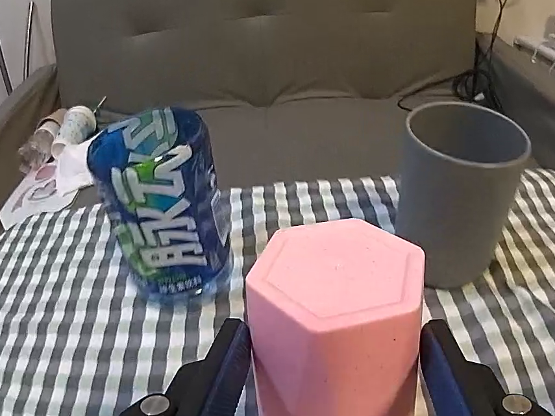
[request] Who is nearer to the camera, the pink cup at 335,293 or the grey cup at 465,194?
Options: the pink cup | the grey cup
[reply] the pink cup
[request] Please work out how wide the grey cup at 465,194 is.
Options: 14 cm | 6 cm | 20 cm | 9 cm
[reply] 6 cm
